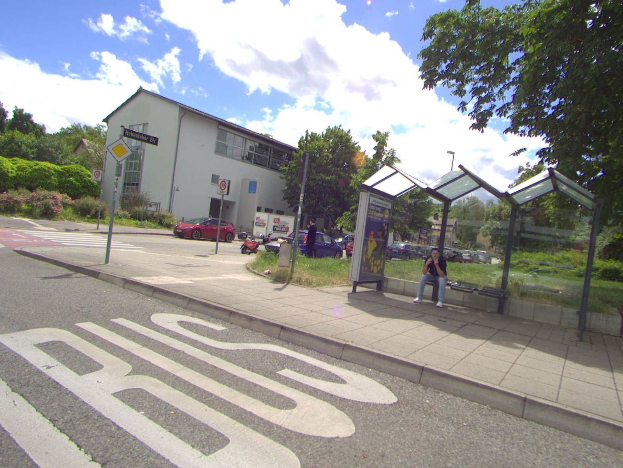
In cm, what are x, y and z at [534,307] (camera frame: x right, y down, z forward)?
(474, 151, 789)

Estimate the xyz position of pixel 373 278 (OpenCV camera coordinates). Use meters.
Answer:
(1.56, 1.07, 9.50)

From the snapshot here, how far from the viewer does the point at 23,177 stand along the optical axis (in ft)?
105

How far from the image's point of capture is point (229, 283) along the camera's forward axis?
844 centimetres

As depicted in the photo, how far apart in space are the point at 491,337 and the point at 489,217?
36.9 meters

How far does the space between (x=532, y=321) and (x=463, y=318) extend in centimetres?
178

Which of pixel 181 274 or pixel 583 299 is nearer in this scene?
pixel 583 299

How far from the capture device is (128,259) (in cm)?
1114

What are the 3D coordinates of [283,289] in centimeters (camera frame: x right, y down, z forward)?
(-61, 117, 853)

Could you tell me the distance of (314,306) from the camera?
686cm

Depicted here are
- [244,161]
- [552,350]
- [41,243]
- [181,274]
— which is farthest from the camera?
[244,161]

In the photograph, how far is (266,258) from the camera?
12.6m

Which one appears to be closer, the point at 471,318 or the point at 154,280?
the point at 471,318

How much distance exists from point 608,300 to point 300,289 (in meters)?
7.39

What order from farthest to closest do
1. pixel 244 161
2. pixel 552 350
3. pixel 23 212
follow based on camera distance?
pixel 244 161
pixel 23 212
pixel 552 350

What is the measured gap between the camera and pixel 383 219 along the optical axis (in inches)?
375

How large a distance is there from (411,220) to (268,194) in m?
26.3

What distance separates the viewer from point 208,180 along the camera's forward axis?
40109 millimetres

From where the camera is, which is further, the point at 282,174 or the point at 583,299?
the point at 282,174

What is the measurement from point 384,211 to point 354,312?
3517mm

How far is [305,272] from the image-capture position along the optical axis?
1021 cm

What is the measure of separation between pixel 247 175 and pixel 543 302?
38533 mm

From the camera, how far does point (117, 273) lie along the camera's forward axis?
27.6 ft
